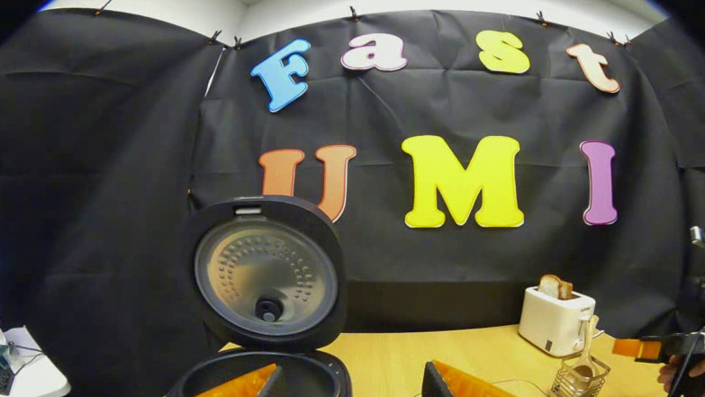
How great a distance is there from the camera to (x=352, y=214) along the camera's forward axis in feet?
2.569

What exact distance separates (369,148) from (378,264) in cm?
36.7

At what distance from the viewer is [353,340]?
670 millimetres

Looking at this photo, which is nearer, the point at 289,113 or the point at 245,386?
the point at 245,386

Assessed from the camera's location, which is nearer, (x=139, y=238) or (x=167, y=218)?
(x=139, y=238)

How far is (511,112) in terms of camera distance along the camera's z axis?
0.700 metres

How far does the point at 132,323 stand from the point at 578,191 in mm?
1387

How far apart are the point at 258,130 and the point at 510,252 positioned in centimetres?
86.8

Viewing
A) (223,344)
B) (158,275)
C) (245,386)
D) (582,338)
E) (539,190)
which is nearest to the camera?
(245,386)

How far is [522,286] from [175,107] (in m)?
1.298

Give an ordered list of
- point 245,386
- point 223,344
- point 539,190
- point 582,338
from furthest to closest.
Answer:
1. point 223,344
2. point 539,190
3. point 582,338
4. point 245,386

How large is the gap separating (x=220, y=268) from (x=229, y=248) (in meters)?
0.038

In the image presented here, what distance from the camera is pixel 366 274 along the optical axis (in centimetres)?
74.6

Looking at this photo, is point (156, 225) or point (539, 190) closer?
point (539, 190)

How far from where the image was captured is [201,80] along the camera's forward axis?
0.931 meters

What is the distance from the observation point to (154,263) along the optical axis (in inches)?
28.56

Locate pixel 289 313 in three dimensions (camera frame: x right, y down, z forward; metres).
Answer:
(-0.084, 0.168, 0.337)

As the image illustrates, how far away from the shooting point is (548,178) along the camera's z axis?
0.644m

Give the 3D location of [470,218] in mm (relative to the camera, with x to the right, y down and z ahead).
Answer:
(309, 50, 706)

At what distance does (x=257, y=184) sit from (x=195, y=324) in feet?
1.917

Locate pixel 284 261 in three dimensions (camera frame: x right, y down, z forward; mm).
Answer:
(-82, 84, 327)

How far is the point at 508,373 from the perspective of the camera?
40.3 centimetres

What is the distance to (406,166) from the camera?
76.9cm
